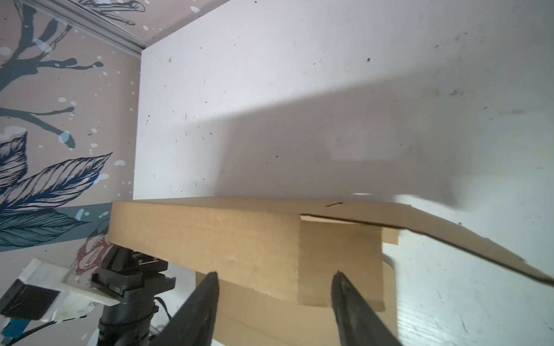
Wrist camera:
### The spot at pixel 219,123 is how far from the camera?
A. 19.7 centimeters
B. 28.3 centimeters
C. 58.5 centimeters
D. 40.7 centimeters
D

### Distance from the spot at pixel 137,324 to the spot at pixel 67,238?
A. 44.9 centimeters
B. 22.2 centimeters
A

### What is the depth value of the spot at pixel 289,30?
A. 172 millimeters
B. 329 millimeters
B

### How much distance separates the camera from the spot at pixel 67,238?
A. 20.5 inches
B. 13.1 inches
A

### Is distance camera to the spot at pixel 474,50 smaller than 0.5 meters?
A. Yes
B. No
A

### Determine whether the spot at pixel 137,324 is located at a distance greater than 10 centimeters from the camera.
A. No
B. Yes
B

